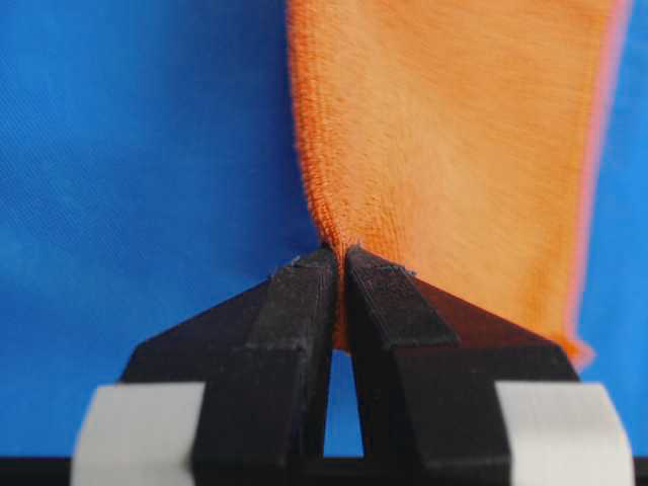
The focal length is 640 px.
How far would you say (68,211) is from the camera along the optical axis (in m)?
0.249

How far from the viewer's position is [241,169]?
0.252 metres

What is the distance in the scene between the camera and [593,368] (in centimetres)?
26.2

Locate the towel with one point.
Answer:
[456, 133]

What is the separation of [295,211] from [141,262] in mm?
63

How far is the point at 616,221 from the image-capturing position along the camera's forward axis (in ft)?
0.863

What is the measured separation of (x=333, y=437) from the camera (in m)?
0.257

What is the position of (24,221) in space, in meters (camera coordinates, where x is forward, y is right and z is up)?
(0.247, -0.111, 0.007)

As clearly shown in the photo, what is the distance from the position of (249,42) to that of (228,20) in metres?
0.012

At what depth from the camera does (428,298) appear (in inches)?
4.10

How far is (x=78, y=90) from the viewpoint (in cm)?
24.7

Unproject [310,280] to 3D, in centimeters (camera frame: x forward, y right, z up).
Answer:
(11.4, 0.0, -0.7)

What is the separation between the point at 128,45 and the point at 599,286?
212 mm

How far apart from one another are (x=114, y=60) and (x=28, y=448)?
154mm

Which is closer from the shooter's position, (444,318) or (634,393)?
(444,318)

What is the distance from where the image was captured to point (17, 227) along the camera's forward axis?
247mm
